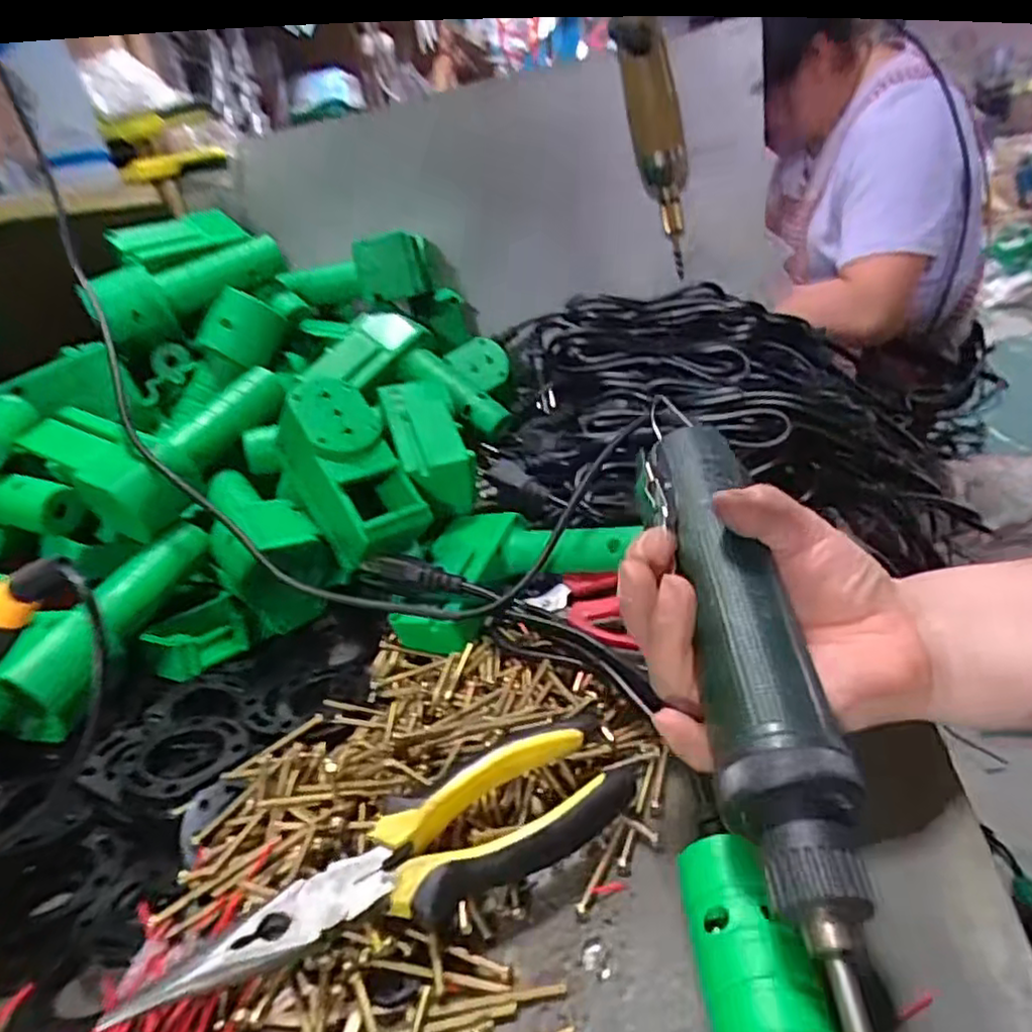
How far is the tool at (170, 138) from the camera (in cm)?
63.3
